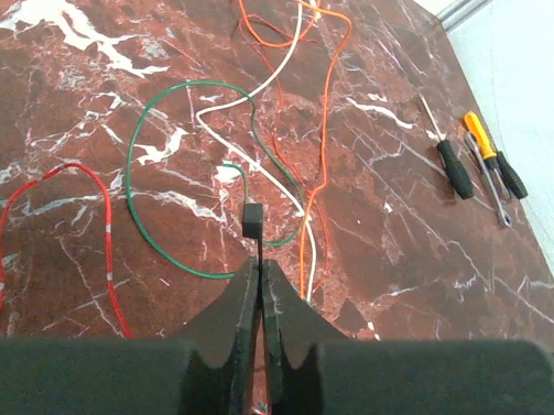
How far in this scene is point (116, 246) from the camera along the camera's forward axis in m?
0.206

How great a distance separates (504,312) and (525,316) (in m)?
0.050

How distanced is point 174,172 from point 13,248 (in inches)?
3.77

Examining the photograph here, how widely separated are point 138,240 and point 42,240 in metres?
0.045

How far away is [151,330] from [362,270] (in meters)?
0.175

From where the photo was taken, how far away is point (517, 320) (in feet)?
1.524

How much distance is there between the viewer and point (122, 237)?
0.211m

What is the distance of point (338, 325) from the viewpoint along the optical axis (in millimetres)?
285

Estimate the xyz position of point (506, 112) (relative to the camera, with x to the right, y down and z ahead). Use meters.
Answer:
(0.372, -0.154, 0.711)

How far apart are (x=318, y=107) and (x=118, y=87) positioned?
185 mm

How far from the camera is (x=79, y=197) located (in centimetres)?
20.4

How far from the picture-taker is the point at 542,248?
64.7cm

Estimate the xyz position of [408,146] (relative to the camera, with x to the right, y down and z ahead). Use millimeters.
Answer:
(138, -64, 461)

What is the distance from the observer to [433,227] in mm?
425

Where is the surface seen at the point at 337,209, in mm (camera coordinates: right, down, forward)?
(46, 2, 335)

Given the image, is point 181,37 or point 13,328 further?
point 181,37

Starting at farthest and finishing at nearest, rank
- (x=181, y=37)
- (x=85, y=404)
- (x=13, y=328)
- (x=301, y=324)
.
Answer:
(x=181, y=37), (x=13, y=328), (x=301, y=324), (x=85, y=404)

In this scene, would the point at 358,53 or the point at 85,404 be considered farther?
the point at 358,53

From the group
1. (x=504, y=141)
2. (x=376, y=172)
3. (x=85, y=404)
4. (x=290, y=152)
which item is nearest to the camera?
(x=85, y=404)

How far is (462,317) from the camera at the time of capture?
39.1cm

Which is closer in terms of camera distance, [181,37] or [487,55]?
[181,37]

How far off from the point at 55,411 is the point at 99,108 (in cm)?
22.8

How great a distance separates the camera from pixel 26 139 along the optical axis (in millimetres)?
198
